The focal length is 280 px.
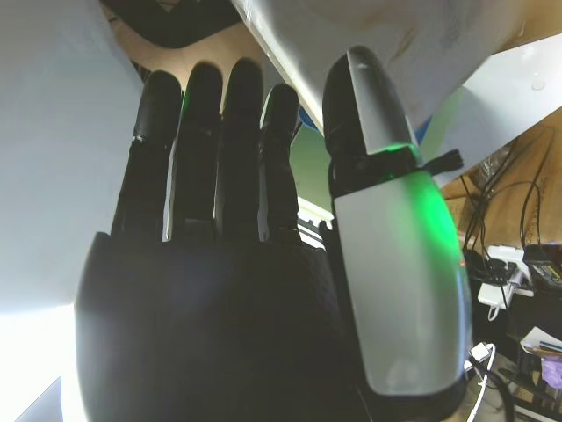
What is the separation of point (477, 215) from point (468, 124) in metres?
0.451

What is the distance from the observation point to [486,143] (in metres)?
0.382

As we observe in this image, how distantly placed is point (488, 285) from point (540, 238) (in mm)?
197

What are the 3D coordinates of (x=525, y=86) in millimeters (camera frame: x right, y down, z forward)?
(278, -161, 300)

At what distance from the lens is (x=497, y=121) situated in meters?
0.348

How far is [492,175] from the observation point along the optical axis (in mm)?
710

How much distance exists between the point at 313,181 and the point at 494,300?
70.5cm

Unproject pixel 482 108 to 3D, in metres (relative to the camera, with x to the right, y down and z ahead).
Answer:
(0.255, -0.151, 0.343)

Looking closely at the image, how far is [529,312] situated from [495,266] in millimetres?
178

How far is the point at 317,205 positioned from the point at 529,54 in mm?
280

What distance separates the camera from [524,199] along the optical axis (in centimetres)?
59.5

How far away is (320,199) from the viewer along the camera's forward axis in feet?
0.843

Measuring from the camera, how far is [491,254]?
638 millimetres

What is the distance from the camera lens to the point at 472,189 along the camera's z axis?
0.771 metres

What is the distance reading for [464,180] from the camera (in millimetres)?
800

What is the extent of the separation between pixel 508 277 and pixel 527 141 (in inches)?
13.02

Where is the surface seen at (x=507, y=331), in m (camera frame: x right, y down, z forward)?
(0.641, 0.294, 0.762)

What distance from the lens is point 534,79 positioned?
0.291m
